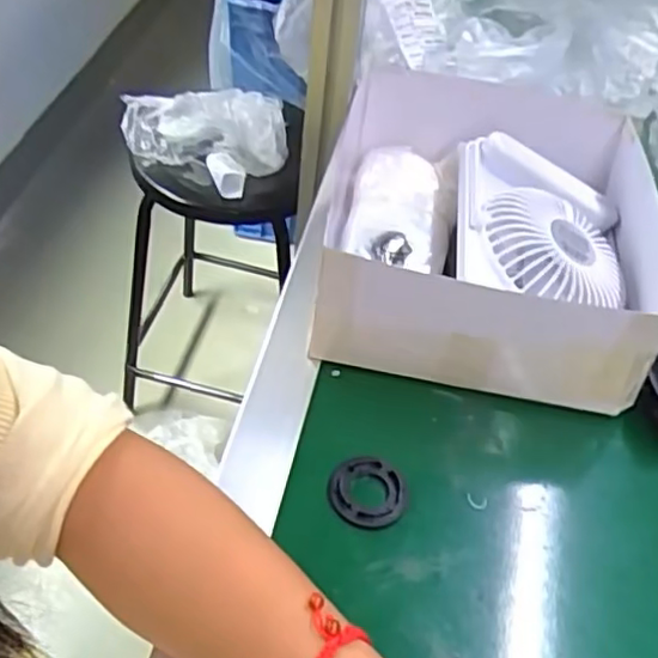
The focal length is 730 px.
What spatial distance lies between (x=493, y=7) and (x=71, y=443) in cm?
52.9

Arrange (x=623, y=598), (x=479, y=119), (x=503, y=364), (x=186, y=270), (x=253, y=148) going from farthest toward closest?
1. (x=186, y=270)
2. (x=253, y=148)
3. (x=479, y=119)
4. (x=503, y=364)
5. (x=623, y=598)

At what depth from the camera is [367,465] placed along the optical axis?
41.4cm

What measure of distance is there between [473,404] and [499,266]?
88 millimetres

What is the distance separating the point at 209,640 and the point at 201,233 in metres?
1.31

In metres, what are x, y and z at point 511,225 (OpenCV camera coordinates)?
(0.112, -0.063, 0.456)

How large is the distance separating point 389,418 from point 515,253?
4.92 inches

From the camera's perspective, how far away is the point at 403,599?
0.37 metres

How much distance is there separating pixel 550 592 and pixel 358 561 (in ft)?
0.34

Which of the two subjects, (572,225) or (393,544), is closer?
(393,544)

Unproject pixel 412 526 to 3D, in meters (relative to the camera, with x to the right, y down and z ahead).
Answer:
(0.046, 0.109, 0.395)

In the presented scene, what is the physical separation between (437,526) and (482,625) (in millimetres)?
57

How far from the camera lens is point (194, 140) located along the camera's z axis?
1.07m

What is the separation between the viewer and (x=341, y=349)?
1.488 ft

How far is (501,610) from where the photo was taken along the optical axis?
36.9 cm

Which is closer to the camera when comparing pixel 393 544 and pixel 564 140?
pixel 393 544

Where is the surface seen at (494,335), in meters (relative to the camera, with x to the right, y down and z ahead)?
(0.094, 0.004, 0.415)

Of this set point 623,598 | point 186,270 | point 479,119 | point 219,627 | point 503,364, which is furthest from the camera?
point 186,270

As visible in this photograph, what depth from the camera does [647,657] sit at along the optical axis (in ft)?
1.18

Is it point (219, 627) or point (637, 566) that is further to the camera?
point (637, 566)

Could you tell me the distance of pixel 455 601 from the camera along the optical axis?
0.37m

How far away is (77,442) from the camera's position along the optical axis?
34.0 cm

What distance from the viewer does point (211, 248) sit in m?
1.54
